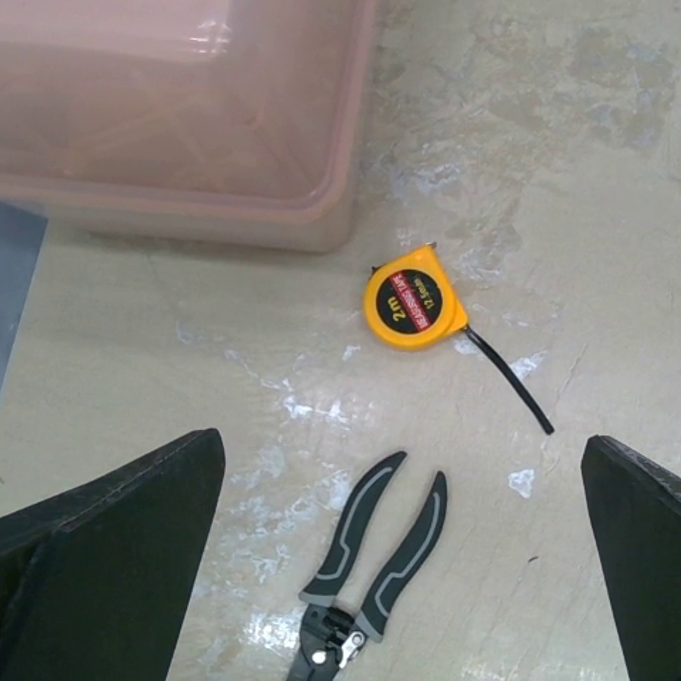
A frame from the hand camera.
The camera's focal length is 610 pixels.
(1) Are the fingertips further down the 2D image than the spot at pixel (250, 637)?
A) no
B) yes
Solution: A) no
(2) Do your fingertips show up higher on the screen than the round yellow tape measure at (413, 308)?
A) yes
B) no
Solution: B) no
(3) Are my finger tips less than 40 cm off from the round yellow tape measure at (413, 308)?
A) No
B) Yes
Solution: B) Yes
